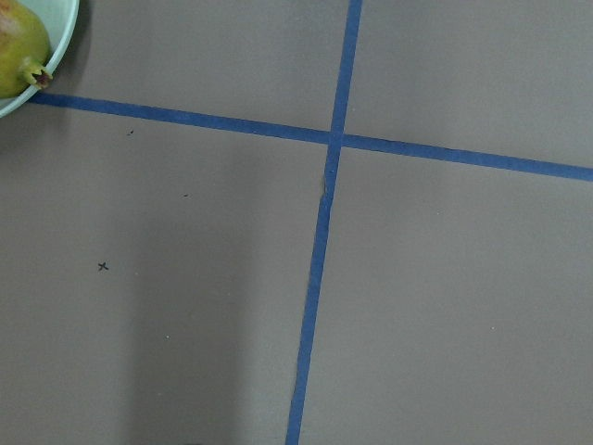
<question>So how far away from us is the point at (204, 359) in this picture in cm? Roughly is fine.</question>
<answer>33</answer>
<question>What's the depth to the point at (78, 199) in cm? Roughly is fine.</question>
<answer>33</answer>
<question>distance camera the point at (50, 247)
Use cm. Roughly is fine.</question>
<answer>33</answer>
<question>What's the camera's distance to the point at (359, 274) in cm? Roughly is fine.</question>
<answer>33</answer>
